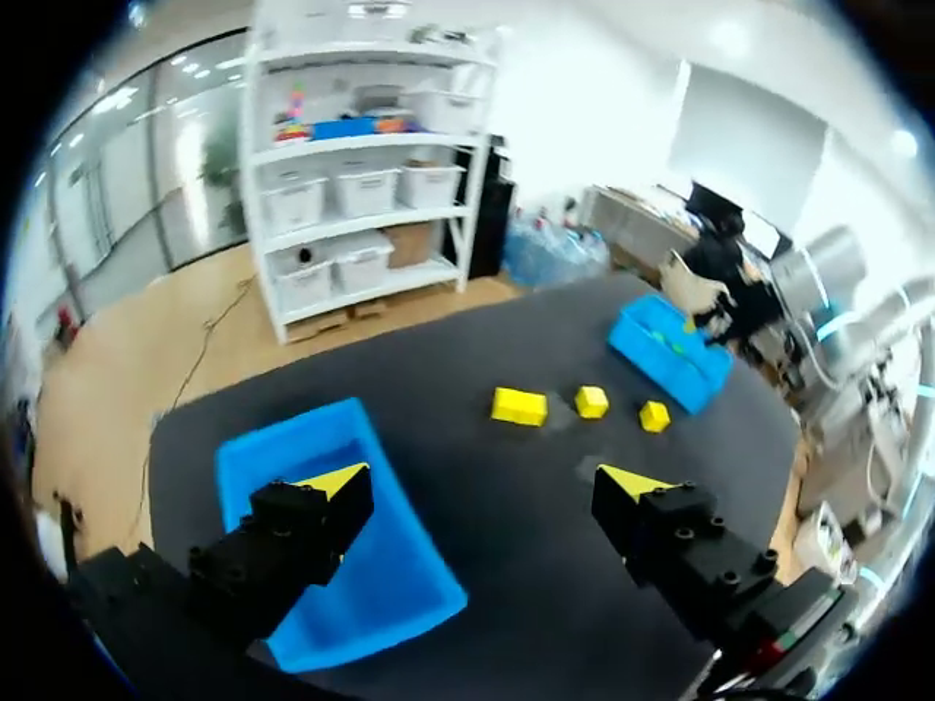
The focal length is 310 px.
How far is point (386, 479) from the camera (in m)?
0.24
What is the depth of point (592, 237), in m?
1.94
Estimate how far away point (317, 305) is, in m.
1.37
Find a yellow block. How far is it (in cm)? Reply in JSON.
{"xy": [653, 415], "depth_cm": 39.4}
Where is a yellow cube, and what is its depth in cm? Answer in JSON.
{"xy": [517, 408], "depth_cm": 37.6}
